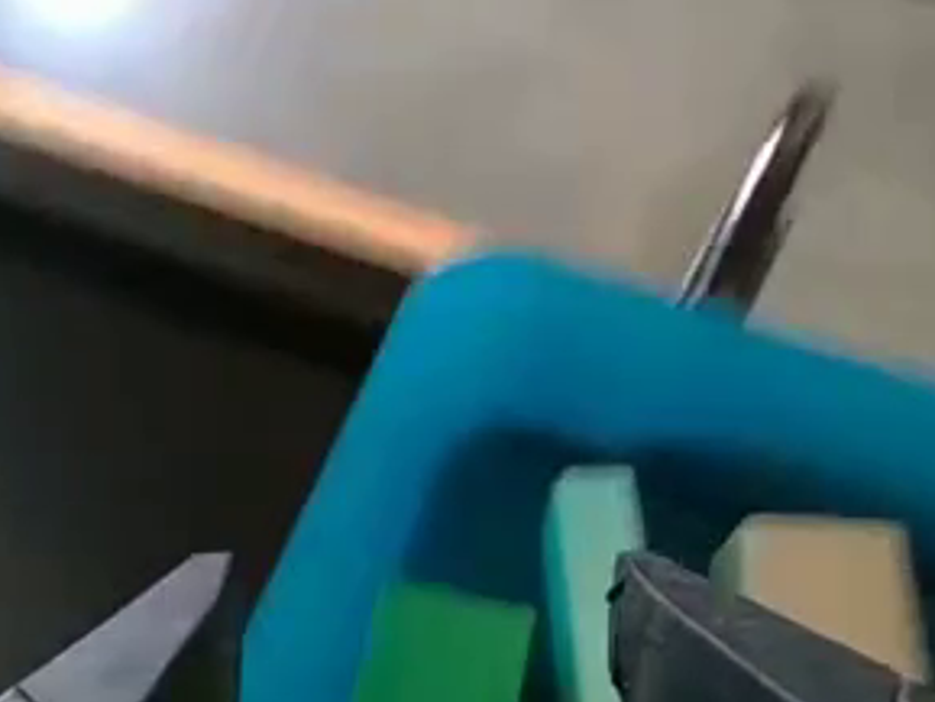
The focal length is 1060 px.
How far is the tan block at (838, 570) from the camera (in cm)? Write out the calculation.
Physical size ≈ 3.4 cm
Endpoints: (743, 524), (917, 609)
Apparent size = √((917 − 743)² + (609 − 524)²) = 194 px
Distance = focal length × physical size ÷ apparent size = 1060 × 3.4 ÷ 194 = 18.6 cm
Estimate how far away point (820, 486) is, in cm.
20.8
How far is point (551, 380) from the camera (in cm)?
22.0
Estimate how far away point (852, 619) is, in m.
0.19
